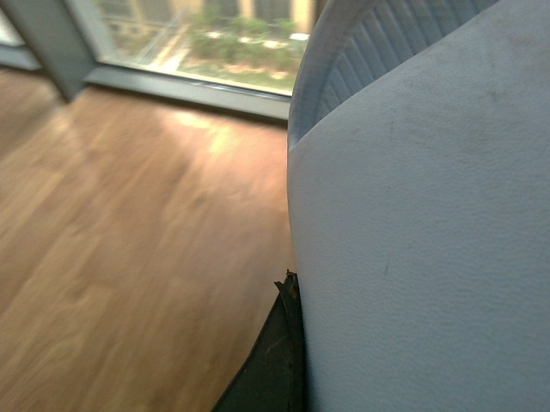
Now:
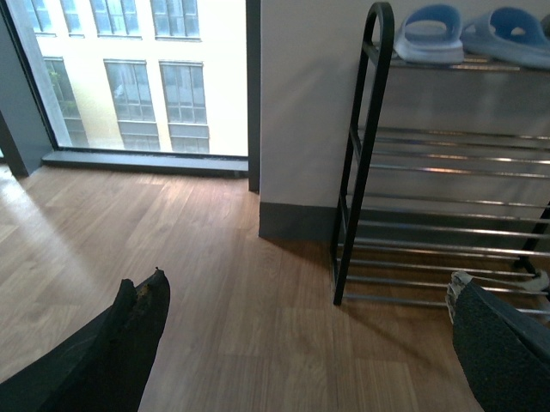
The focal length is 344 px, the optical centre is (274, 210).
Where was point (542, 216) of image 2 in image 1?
out of view
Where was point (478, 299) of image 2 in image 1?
on the gripper
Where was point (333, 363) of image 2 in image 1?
hidden
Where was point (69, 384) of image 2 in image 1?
on the gripper
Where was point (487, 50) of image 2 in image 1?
out of view
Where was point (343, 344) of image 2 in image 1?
hidden
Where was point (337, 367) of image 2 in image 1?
hidden
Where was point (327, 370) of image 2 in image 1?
hidden
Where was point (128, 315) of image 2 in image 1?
on the gripper
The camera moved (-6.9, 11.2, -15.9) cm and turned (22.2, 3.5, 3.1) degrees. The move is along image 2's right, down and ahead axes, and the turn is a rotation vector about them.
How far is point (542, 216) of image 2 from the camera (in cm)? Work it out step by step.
Match in image 1: out of view, so can't triangulate
Estimated depth ≈ 79.9 cm
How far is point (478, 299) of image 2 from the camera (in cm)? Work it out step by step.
Match in image 1: it moves with the camera, so can't triangulate
Estimated depth ≈ 8.5 cm
